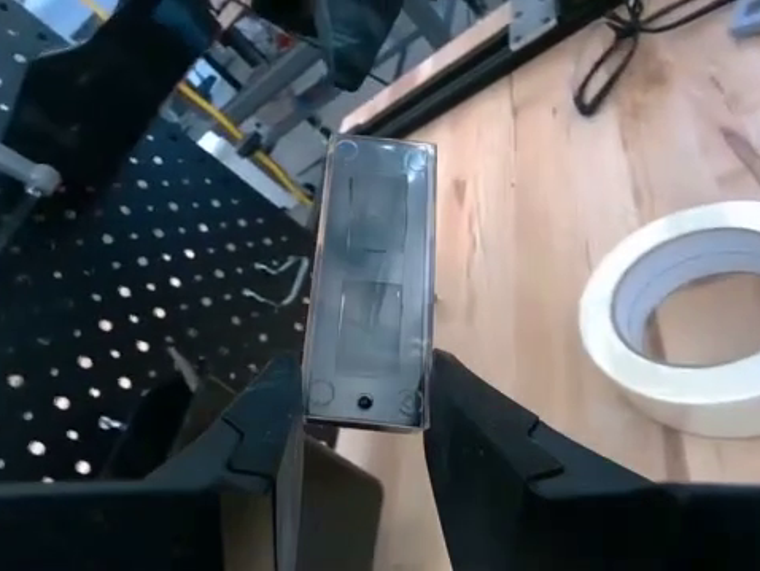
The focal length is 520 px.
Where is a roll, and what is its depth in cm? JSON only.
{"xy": [759, 395], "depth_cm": 20.7}
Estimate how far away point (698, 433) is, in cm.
24.3
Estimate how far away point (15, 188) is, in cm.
27.1
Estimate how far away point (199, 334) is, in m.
0.344
